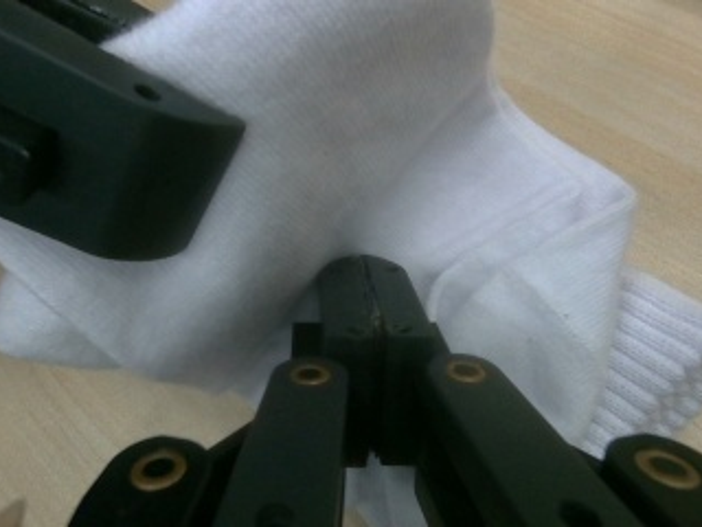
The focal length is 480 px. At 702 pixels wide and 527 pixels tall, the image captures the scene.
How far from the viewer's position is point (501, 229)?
0.334ft

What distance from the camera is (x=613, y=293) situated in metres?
0.098

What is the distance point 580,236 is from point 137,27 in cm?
8.7

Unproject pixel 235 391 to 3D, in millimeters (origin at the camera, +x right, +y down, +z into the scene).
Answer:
(-28, 31, 115)

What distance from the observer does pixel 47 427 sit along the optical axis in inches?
5.17

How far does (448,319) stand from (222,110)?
0.061 meters

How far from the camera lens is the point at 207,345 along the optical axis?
8.8 centimetres

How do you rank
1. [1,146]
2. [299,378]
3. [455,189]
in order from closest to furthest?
[1,146]
[299,378]
[455,189]

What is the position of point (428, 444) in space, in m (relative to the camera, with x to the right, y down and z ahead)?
(0.011, 0.026, 0.069)

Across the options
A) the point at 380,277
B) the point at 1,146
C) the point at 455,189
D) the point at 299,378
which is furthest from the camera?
the point at 455,189

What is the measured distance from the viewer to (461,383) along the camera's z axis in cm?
6.4

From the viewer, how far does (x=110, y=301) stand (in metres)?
0.072

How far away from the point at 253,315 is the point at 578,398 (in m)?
0.062

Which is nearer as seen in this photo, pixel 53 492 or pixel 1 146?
pixel 1 146

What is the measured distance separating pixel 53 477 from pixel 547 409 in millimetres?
130

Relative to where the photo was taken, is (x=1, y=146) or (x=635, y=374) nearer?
(x=1, y=146)

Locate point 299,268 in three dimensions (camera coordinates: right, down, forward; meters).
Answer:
(-0.009, 0.001, 0.086)

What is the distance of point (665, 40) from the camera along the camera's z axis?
4.76 inches

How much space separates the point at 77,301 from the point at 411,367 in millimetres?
51

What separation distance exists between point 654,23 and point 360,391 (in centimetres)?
11.8

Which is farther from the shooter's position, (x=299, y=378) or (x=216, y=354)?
(x=216, y=354)

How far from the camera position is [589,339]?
0.303 feet

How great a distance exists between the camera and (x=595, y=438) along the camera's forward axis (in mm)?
91
